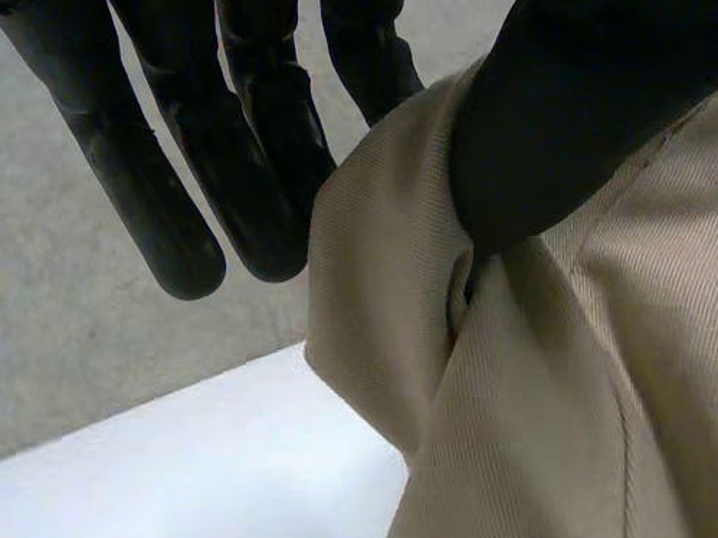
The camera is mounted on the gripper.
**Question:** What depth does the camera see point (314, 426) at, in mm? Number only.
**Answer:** 520

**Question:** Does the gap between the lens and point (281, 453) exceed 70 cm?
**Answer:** No.

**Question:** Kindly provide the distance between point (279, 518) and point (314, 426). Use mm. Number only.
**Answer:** 118

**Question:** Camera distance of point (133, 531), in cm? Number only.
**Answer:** 43.4

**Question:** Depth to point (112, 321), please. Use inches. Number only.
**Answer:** 24.7

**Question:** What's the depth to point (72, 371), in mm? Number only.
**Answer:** 619

